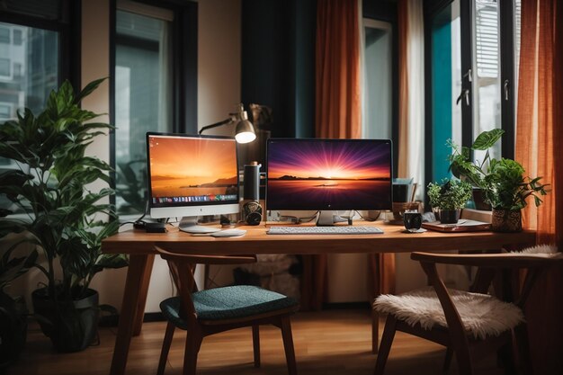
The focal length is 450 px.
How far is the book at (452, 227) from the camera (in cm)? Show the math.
Edges: (422, 226), (490, 225)
Actual size ≈ 31.3 cm
Size in the image = sqrt((490 - 422)^2 + (226 - 225)^2) = 68 px
Depth = focal length * actual size / size in the image = 450 * 31.3 / 68 = 207.1 cm
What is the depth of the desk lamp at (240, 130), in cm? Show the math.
Edges: (198, 134), (243, 106)
Actual size ≈ 29.4 cm
Size in the image = sqrt((243 - 198)^2 + (134 - 106)^2) = 53 px
Depth = focal length * actual size / size in the image = 450 * 29.4 / 53 = 249.6 cm
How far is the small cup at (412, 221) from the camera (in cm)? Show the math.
Edges: (412, 210), (412, 232)
Actual size ≈ 10.1 cm
Size in the image = 232 - 210 = 22 px
Depth = focal length * actual size / size in the image = 450 * 10.1 / 22 = 206.6 cm
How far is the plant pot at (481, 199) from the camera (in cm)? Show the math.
Edges: (478, 187), (484, 210)
Actual size ≈ 12.7 cm
Size in the image = sqrt((484 - 478)^2 + (210 - 187)^2) = 24 px
Depth = focal length * actual size / size in the image = 450 * 12.7 / 24 = 238.1 cm
